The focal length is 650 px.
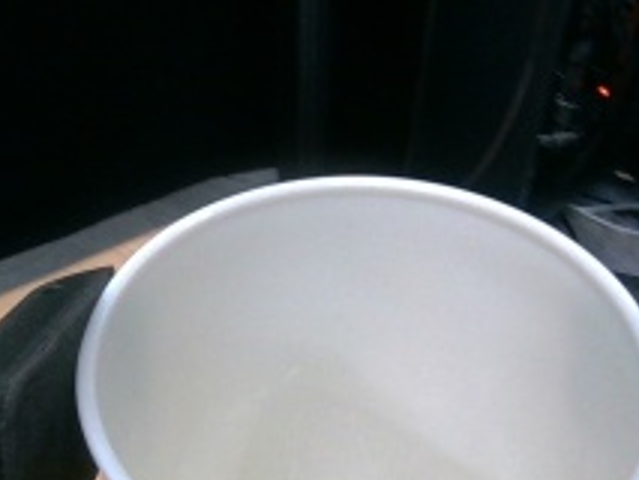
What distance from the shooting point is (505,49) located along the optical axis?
4.218ft

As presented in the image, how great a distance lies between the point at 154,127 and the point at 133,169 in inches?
3.69

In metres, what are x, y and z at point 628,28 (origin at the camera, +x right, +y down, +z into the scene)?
(0.784, -0.536, 1.731)

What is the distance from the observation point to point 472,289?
0.350 ft

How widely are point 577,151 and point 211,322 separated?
5.786 ft

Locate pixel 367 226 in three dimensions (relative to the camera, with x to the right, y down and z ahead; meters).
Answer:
(0.008, -0.002, 0.110)

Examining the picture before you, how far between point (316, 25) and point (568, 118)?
73.6cm

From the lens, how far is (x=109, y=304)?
83 millimetres

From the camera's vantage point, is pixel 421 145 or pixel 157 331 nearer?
pixel 157 331

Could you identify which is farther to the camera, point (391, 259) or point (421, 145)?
point (421, 145)

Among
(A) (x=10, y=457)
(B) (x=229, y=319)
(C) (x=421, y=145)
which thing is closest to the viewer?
(A) (x=10, y=457)

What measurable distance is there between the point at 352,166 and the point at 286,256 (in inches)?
57.22

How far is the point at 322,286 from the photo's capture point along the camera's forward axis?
0.383ft

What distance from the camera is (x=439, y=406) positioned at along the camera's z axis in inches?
4.81

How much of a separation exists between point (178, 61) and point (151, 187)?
0.259 metres

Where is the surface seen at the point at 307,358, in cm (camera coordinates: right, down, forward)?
(-0.2, 2.3, 12.4)

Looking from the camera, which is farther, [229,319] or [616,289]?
[229,319]

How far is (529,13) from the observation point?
1.237 meters

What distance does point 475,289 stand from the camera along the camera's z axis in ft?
0.349

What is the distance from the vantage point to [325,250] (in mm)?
112

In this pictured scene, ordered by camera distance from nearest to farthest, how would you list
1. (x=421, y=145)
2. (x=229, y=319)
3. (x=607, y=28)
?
(x=229, y=319), (x=421, y=145), (x=607, y=28)

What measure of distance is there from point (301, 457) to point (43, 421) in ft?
0.244

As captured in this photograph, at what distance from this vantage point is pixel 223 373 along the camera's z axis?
0.370 feet
